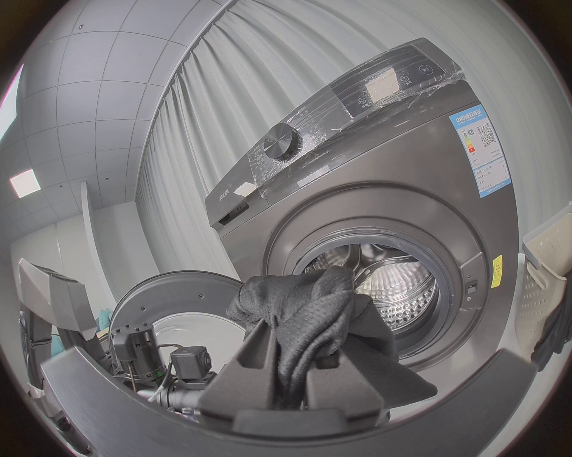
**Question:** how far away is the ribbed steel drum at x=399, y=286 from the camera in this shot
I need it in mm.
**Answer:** 455

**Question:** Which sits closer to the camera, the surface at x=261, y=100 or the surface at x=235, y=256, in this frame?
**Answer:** surface at x=235, y=256

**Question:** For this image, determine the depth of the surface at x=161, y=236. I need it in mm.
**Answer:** 2064

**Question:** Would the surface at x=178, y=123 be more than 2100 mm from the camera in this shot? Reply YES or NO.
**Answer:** NO

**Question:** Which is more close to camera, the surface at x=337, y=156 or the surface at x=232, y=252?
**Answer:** surface at x=337, y=156

